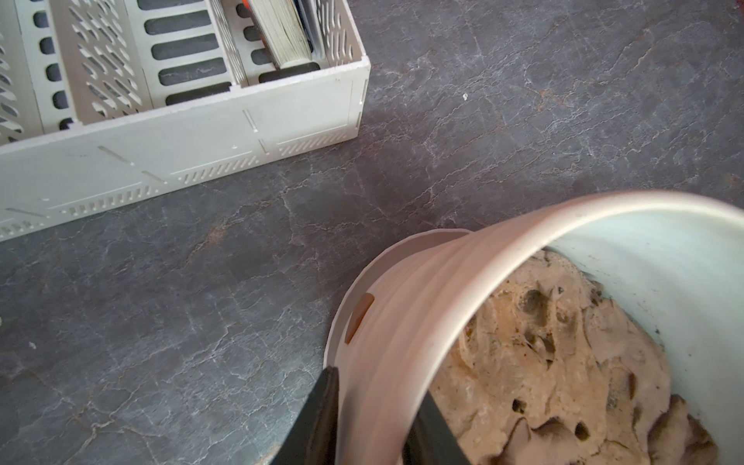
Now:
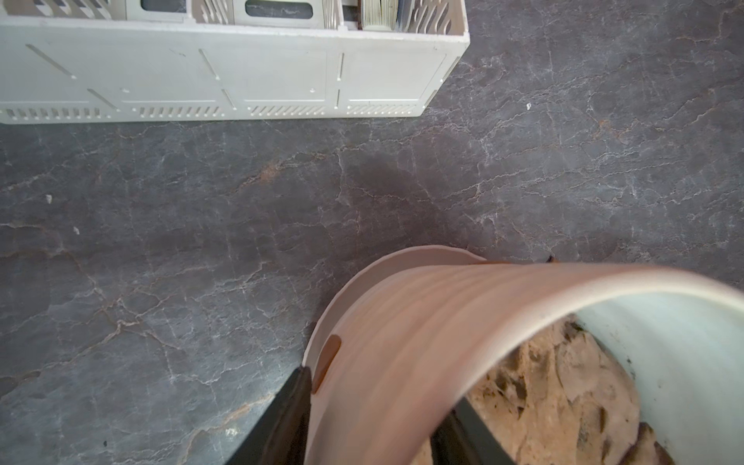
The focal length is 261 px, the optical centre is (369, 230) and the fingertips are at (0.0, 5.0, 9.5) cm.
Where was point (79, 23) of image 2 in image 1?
out of view
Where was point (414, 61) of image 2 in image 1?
[322, 95]
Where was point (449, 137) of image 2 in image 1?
[391, 149]
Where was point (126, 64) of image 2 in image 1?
[32, 179]
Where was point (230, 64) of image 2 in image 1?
[137, 149]
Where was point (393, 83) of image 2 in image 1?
[313, 118]
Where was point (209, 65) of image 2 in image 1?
[118, 155]
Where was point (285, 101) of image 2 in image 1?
[212, 163]
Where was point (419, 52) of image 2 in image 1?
[323, 87]
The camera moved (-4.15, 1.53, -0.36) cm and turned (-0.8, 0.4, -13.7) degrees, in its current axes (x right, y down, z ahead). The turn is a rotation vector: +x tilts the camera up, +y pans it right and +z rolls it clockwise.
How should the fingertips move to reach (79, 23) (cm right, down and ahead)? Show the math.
Match in image 1: out of view, so can't triangulate
Depth by eye ≈ 12.6 cm
Right of the camera ≈ -14.1 cm
Down from the camera ≈ -9.4 cm
Offset = (right, down, depth) - fingertips = (-14.1, -9.4, 12.6) - (0.0, 5.0, 9.5) = (-14.1, -14.4, 3.1) cm
Between the fingers? no
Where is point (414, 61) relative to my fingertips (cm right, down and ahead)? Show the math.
Match in image 1: (322, 95)
Lens distortion: small
With the camera's turn undone = (322, 95) rotated by (0.8, -0.4, 13.7) degrees = (354, 83)
Disparity in x = 354 - 414 = -60 px
Pixels from centre = 354 - 369 = -15 px
Depth = (focal length * move right - pixels from centre * move ahead) / disparity = (261 * (-4.15) - (-15) * (-0.36)) / (-60) = (-1083.15 - 5.4) / (-60) = -1088.55 / (-60) = 18.1 cm
Right of the camera ≈ 3.1 cm
Down from the camera ≈ -11.0 cm
Offset = (right, down, depth) - fingertips = (3.1, -11.0, 18.1) - (0.0, 5.0, 9.5) = (3.1, -16.0, 8.6) cm
Between the fingers? no
